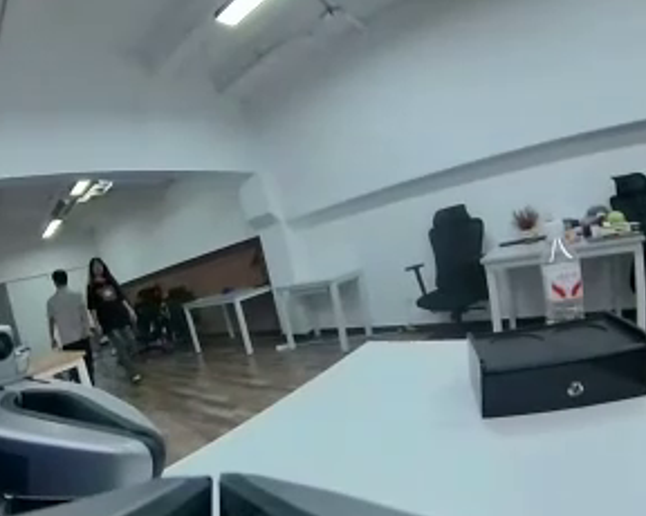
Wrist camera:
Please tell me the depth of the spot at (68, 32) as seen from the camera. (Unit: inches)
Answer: That's 86.3 in.
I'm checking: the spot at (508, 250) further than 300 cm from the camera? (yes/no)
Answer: No
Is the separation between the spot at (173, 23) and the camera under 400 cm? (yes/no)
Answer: Yes
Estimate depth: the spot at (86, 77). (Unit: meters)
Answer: Looks like 2.471 m.
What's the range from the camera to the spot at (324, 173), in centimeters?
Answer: 365.6 cm from the camera.
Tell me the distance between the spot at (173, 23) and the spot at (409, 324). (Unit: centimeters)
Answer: I'd say 368.7 cm.
